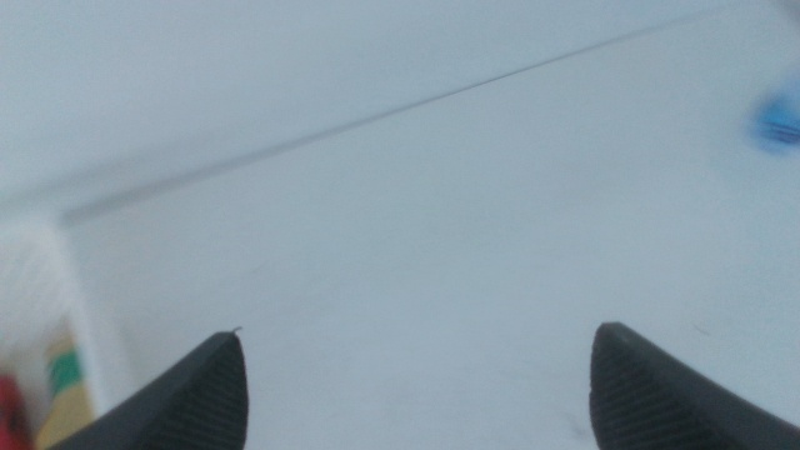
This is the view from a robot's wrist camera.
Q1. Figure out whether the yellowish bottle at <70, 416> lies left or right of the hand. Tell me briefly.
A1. Left, as far as I can tell.

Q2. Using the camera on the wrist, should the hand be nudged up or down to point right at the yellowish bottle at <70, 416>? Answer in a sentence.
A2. Move down in the image.

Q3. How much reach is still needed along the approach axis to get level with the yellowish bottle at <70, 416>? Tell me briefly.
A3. The yellowish bottle at <70, 416>: 25.1 cm.

